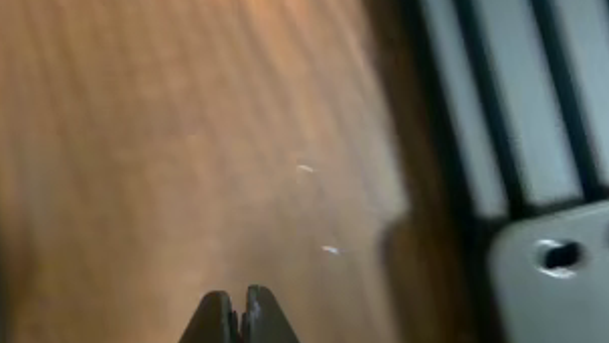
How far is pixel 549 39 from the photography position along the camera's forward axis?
6.74 inches

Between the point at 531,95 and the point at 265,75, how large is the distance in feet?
0.223

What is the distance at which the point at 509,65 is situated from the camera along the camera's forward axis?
16.8cm

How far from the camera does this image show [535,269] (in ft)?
0.514

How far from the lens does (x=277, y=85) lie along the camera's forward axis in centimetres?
17.9

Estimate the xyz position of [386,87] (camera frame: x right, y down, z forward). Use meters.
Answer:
(0.022, -0.023, 0.183)

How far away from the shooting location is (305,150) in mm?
180

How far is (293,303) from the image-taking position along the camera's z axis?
17.9 cm

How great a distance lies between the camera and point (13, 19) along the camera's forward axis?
0.555ft

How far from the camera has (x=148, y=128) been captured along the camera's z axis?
174 millimetres

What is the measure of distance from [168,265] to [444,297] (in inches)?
2.93

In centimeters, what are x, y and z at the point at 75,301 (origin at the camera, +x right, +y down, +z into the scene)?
(-6.1, 3.4, 17.1)

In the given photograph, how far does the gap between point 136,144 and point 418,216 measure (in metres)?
0.079

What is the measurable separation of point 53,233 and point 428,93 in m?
0.107

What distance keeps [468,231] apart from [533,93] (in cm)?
3.8

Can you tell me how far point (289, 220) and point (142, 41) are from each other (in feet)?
0.208

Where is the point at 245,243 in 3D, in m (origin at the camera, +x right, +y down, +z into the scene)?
(-0.016, 0.019, 0.177)

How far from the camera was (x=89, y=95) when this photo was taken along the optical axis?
172 millimetres
